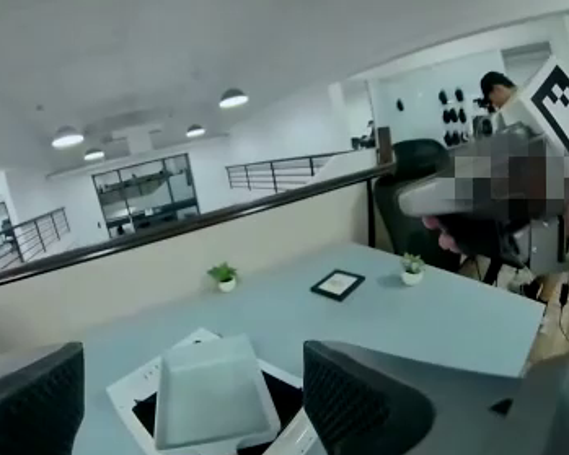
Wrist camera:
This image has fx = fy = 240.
At which pixel can you see the pan, and how far away, in m?
=> (219, 397), 0.33 m
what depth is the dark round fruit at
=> Can't see any dark round fruit.
Please identify which of the spot at pixel (233, 302) and the spot at pixel (229, 98) is nearest the camera.
=> The spot at pixel (233, 302).
distance camera the spot at pixel (18, 106)
=> 2.42 m.
